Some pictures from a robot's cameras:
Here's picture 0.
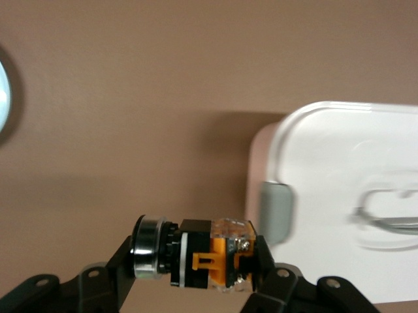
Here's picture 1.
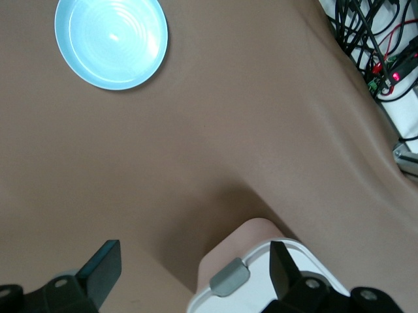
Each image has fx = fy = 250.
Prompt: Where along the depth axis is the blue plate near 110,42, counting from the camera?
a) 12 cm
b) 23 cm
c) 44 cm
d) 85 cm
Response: c

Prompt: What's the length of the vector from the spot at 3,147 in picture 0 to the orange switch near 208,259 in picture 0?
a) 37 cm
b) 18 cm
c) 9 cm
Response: a

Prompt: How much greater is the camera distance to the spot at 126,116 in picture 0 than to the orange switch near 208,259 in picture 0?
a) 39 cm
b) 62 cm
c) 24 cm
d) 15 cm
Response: c

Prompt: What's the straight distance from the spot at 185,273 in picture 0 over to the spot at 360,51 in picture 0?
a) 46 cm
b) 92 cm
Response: a

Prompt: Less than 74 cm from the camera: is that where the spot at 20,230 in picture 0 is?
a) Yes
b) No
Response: a

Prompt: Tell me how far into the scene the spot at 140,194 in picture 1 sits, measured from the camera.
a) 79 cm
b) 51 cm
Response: b

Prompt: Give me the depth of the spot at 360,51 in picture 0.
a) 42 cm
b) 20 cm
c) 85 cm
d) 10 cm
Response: a

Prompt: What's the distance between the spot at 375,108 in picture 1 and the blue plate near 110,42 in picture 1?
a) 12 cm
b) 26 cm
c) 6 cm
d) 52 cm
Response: d

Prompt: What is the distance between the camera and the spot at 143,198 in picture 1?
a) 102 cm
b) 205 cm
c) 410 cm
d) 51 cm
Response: d

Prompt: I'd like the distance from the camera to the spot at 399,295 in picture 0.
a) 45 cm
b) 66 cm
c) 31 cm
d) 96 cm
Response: c

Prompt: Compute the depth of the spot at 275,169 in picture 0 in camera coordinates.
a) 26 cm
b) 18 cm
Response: a

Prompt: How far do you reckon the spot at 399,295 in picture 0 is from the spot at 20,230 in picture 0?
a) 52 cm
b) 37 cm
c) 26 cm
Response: a

